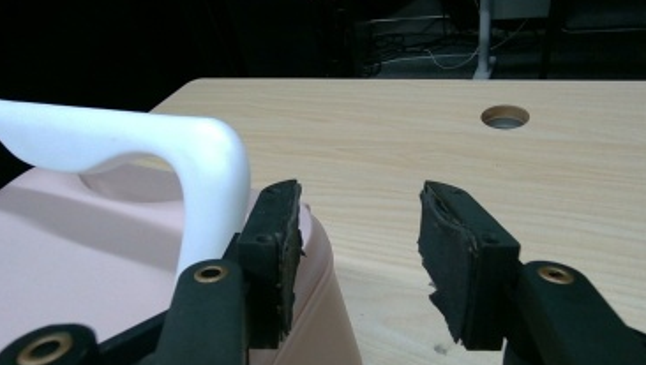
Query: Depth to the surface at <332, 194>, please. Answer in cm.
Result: Estimated at 39 centimetres.
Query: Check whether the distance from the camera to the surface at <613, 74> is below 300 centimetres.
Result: Yep
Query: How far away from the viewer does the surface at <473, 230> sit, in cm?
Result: Depth: 8 centimetres.
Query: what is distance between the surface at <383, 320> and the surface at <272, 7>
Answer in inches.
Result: Around 61 inches.
